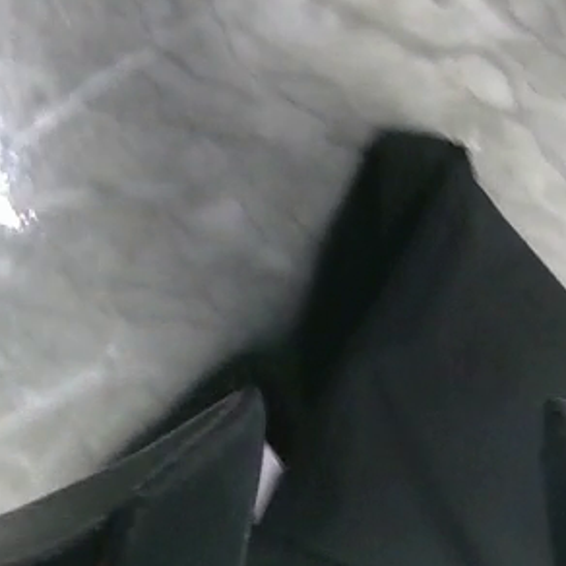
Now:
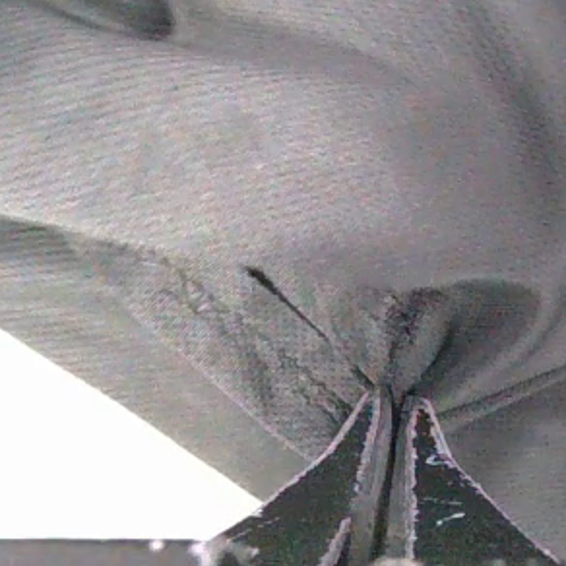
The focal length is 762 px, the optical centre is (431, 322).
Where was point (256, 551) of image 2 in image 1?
on the gripper
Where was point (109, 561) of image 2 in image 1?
on the gripper
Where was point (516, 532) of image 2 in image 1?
on the gripper
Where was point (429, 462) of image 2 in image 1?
on the gripper
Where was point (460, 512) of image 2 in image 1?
on the gripper
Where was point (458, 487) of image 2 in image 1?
on the gripper
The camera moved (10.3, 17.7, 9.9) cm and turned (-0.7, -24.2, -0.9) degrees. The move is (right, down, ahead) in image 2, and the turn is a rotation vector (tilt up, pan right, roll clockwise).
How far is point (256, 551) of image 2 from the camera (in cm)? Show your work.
Same point in image 1: it moves with the camera, so can't triangulate
Depth by eye: about 7.5 cm
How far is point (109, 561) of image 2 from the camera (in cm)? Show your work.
Same point in image 1: it moves with the camera, so can't triangulate
Depth by eye: about 3.3 cm
